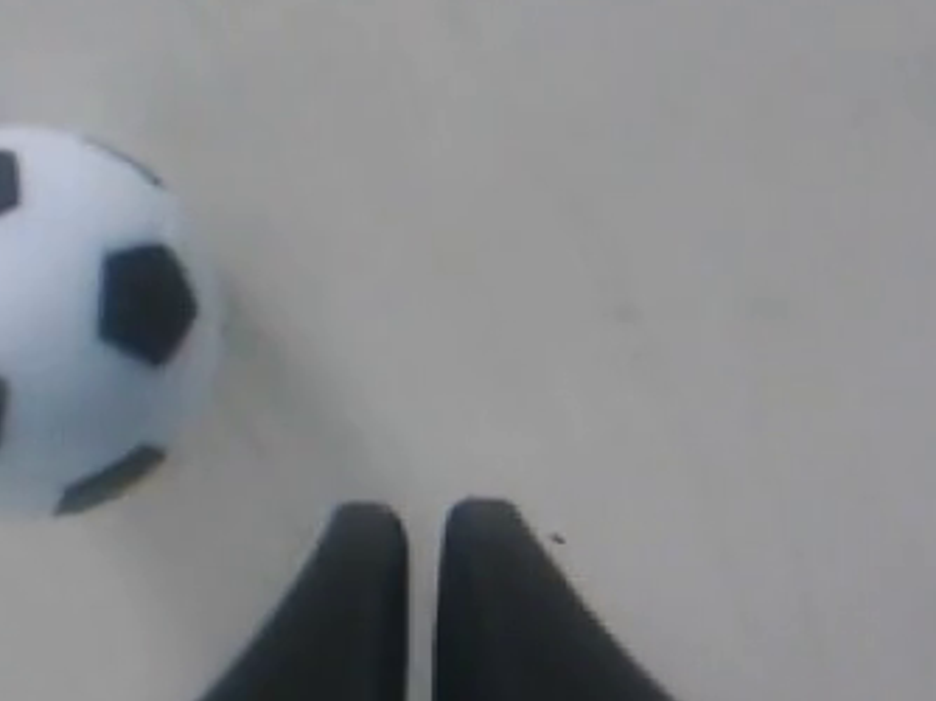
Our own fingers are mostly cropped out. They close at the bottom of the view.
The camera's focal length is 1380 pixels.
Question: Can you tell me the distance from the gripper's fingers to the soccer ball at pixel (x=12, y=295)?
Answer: roughly 48 mm

